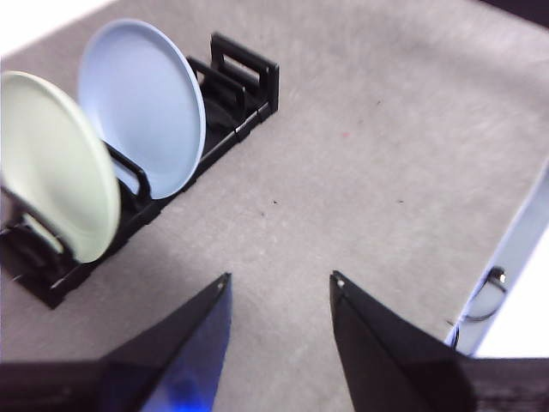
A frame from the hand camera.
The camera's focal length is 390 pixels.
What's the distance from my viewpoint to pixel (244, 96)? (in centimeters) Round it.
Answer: That's 52 cm.
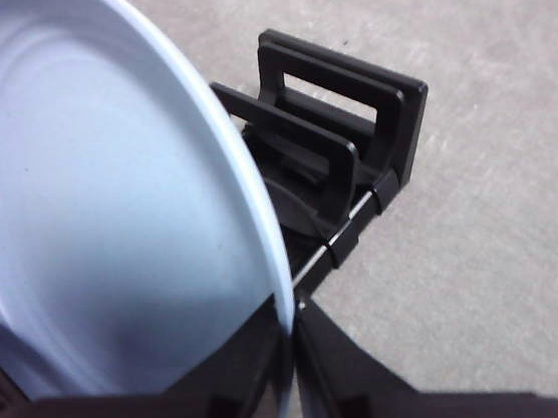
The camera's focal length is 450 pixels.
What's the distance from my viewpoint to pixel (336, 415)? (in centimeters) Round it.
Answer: That's 7 cm.
